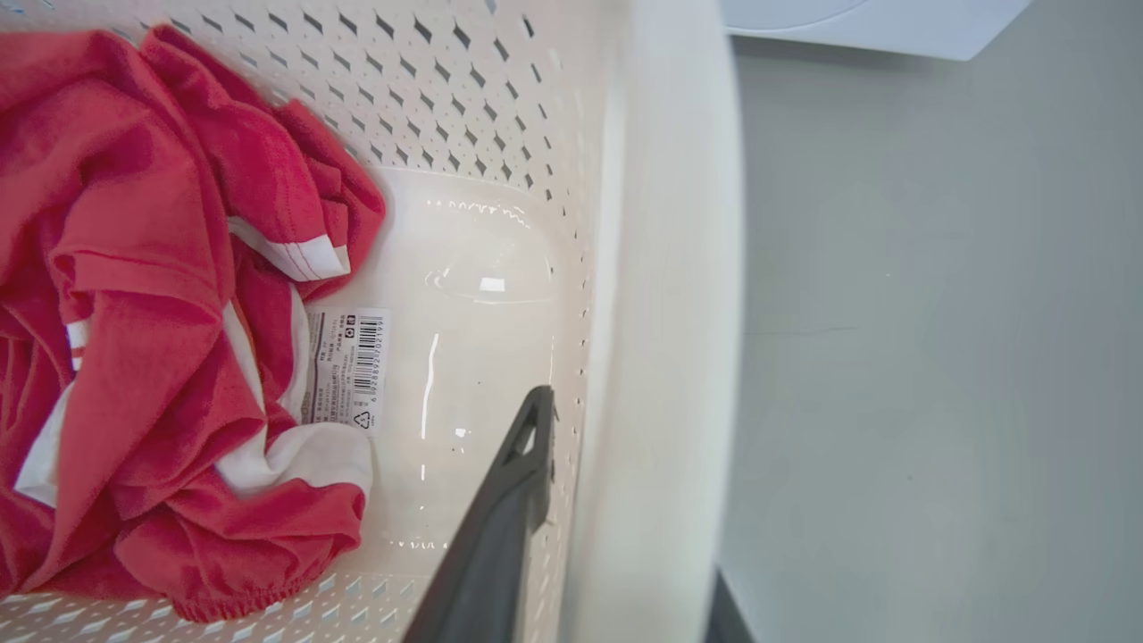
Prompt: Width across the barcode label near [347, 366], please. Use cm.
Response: about 2.8 cm

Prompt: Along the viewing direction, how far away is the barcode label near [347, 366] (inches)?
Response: about 7.3 in

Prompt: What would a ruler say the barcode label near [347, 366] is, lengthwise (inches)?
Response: about 1.9 in

